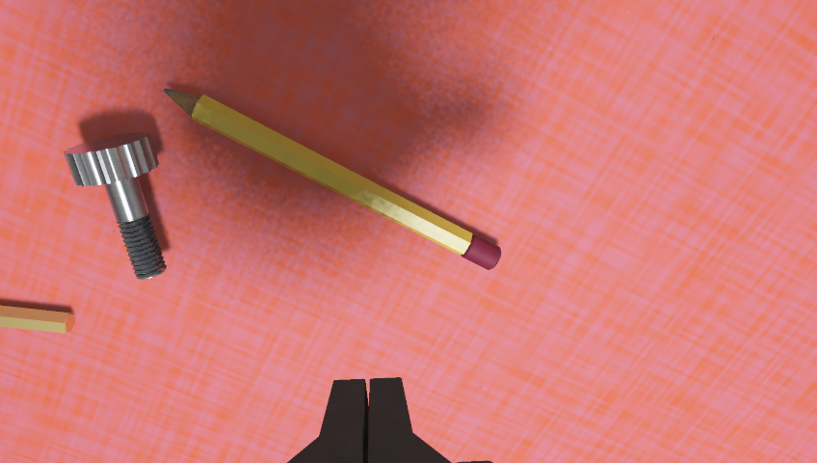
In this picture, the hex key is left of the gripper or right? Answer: left
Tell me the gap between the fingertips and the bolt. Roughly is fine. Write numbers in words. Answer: thirteen centimetres
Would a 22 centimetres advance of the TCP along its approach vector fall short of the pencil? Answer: no
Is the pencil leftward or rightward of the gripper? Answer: left
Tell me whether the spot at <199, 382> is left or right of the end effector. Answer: left
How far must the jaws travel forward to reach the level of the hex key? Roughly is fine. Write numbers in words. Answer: nine centimetres
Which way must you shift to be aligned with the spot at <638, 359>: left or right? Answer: right
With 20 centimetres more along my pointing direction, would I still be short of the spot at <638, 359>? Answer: no
